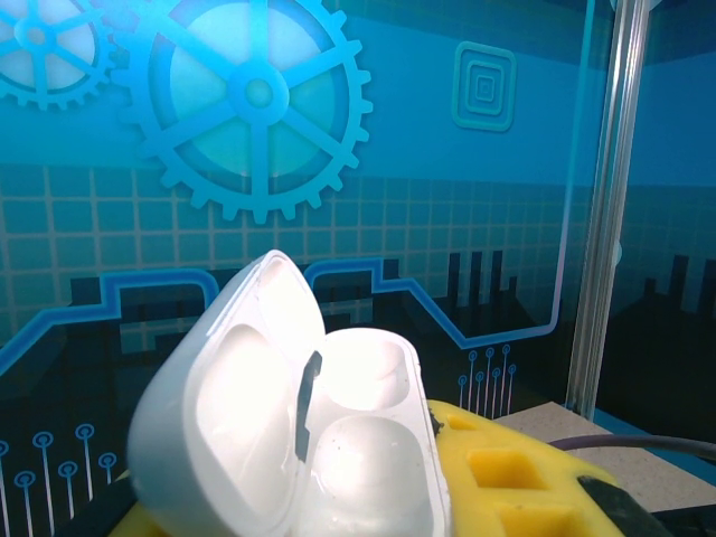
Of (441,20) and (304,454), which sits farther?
(441,20)

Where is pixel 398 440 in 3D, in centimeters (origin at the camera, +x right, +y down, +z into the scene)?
(0.7, 2.9, 7.3)

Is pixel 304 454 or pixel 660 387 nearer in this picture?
pixel 304 454

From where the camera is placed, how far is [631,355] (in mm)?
754

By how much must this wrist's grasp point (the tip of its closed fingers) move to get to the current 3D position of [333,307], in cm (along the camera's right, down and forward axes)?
(-3.3, 1.7, 48.3)

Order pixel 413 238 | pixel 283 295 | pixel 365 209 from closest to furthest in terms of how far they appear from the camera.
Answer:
pixel 283 295
pixel 365 209
pixel 413 238

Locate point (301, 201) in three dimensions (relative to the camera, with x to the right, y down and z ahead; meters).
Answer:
(-0.069, -0.081, 0.533)

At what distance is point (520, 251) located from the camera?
2.347 feet

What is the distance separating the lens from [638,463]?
0.633 meters

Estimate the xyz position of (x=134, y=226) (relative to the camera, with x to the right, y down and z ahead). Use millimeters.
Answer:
(-234, -43, 455)

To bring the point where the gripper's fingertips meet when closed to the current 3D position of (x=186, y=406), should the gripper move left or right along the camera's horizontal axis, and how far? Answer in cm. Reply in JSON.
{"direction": "left", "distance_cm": 2.1}

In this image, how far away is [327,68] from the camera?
1.707ft

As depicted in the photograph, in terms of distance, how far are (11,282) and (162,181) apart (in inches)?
6.70

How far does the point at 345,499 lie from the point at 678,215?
0.803 metres

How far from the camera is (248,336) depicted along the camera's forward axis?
70 mm

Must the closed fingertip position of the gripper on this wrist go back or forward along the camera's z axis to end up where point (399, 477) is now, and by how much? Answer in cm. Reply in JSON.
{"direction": "back", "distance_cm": 2.9}

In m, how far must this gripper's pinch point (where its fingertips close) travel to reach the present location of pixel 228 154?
0.448

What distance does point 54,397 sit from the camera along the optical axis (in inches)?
17.49

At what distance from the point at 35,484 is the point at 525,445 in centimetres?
55.9

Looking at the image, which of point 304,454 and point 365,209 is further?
point 365,209

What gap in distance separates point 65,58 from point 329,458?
19.10 inches

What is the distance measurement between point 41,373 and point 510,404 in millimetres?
689

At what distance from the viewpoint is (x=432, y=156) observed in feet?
1.994

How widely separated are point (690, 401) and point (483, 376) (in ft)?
1.040

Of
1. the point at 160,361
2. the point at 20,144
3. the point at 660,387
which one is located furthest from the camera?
the point at 660,387

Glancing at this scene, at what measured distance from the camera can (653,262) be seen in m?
0.710

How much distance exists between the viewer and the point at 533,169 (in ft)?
2.288
